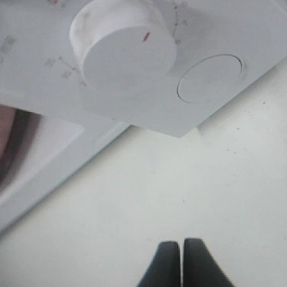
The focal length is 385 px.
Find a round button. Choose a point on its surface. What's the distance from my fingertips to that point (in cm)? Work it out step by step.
Where the fingertips would meet: at (173, 268), depth ≈ 12.0 cm
Round button: at (211, 78), depth ≈ 18.6 cm
Forward = object depth - fingertip depth = 18.6 - 12.0 = 6.6 cm
Right of the fingertips ≈ 1.8 cm
Down from the fingertips ≈ -7.5 cm
Straight-line distance = √(forward² + right² + down²) = √(6.6² + 1.8² + (-7.5)²) = 10.2 cm
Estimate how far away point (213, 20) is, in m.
0.155
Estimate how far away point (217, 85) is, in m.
0.193
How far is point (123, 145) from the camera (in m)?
0.290
